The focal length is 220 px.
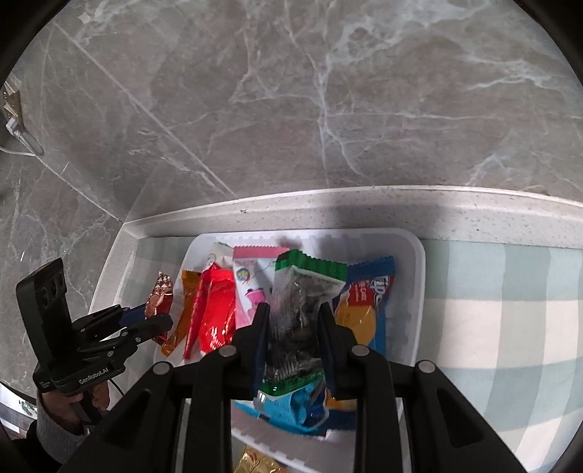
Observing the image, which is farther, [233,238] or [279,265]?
[233,238]

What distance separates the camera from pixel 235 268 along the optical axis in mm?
148

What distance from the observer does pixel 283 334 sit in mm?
99

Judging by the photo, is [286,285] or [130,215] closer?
[286,285]

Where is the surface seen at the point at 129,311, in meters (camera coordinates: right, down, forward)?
(-0.174, 0.071, 0.180)

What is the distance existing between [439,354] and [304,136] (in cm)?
18.7

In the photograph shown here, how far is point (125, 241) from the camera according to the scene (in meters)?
0.462

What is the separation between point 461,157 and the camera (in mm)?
103

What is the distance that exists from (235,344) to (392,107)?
142 millimetres

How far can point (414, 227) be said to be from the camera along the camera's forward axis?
15.7 centimetres

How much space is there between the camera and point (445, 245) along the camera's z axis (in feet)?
0.509

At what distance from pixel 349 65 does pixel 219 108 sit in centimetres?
8.8

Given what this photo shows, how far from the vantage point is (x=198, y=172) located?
0.196 meters

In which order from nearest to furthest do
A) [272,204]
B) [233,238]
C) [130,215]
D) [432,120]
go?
[432,120] < [272,204] < [233,238] < [130,215]

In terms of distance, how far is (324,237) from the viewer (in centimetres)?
19.2

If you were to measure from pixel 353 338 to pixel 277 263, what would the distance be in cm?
5.8

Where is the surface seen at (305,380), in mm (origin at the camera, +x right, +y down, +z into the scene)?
(7, 71, 100)

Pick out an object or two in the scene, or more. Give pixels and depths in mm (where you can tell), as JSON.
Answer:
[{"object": "blue packets", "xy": [368, 295], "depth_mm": 148}, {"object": "tray", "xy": [415, 291], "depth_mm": 133}, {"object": "gold packet", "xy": [254, 464]}]
